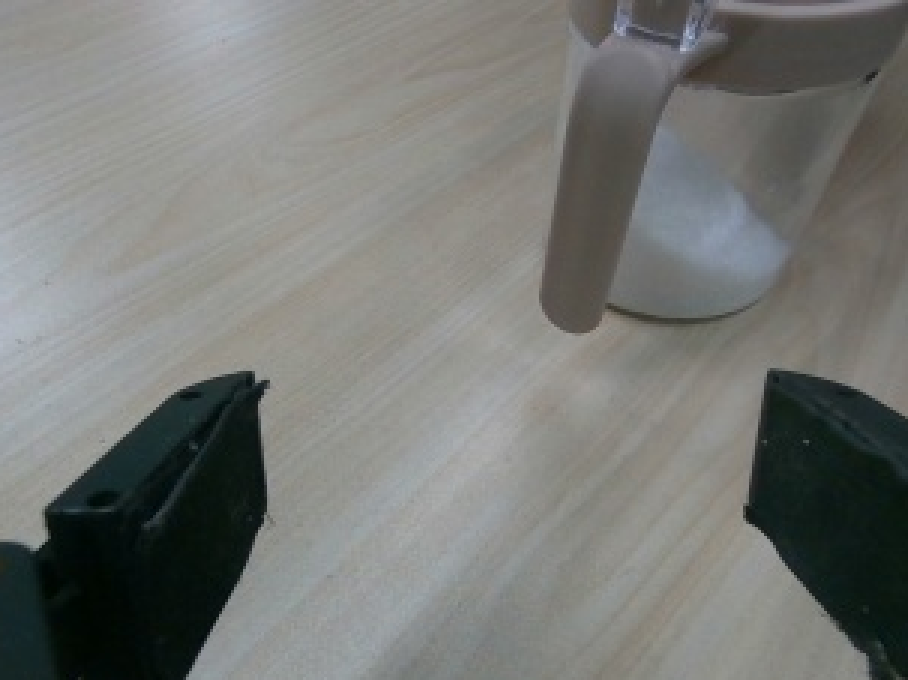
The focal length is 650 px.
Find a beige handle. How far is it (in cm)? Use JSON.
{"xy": [633, 70], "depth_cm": 12.6}
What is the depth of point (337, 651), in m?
0.140
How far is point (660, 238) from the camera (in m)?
0.181
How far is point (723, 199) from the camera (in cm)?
17.0
